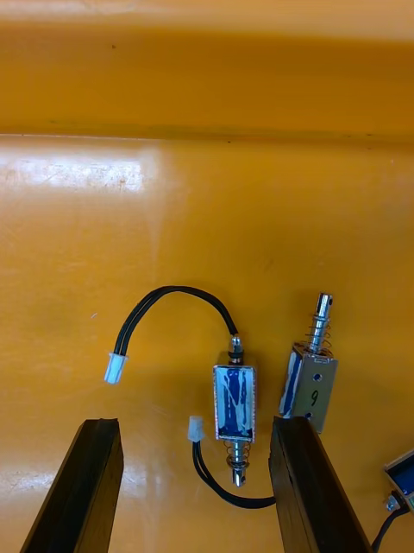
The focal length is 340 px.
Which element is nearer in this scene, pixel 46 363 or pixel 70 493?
pixel 70 493

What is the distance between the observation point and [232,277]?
13.3 cm

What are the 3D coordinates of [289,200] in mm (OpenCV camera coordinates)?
(35, -26, 130)

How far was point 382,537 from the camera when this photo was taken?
142mm

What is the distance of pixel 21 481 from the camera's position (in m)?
0.14

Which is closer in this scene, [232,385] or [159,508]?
[232,385]

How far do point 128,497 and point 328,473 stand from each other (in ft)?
0.35

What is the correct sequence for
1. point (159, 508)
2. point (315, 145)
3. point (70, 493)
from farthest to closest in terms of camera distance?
1. point (159, 508)
2. point (315, 145)
3. point (70, 493)

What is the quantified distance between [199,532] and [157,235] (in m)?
0.14

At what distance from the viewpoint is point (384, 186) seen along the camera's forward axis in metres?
0.13

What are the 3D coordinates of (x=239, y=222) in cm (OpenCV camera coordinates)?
(1.6, -1.7, 13.0)

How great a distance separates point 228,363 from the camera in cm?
13.7

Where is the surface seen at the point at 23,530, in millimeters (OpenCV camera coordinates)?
(-77, 115, 147)

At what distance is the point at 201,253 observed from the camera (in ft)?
0.43

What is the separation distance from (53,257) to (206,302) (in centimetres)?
6.2

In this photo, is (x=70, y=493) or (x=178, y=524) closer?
(x=70, y=493)

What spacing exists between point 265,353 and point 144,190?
8.1 centimetres

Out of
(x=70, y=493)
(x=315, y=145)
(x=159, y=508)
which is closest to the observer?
(x=70, y=493)

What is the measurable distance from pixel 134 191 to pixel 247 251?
49 millimetres

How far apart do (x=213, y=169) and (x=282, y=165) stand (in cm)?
2.6

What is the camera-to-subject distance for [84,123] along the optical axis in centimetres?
11.8

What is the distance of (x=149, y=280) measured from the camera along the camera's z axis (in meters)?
0.13

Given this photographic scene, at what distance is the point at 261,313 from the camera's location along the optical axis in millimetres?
136
